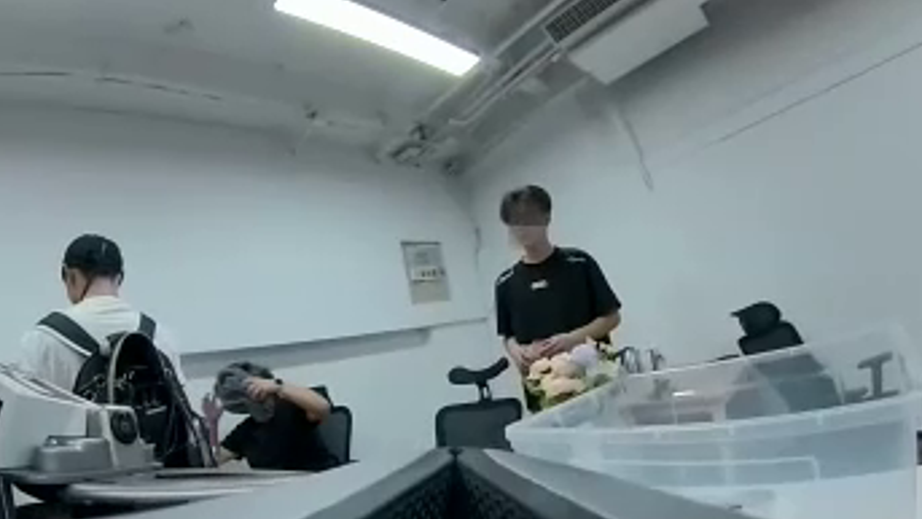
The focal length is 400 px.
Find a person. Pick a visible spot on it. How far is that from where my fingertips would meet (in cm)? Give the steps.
Where the fingertips would meet: pixel (439, 429), depth ≈ 10.7 cm
Person: pixel (552, 313), depth ≈ 163.3 cm
Ahead = object depth - fingertip depth = 163.3 - 10.7 = 152.6 cm
Right of the fingertips ≈ 36.9 cm
Down from the fingertips ≈ 25.7 cm
Distance = √(ahead² + right² + down²) = √(152.6² + 36.9² + 25.7²) = 159.1 cm
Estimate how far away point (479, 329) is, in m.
3.860
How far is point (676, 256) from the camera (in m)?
2.707
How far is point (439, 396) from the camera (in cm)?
327.2
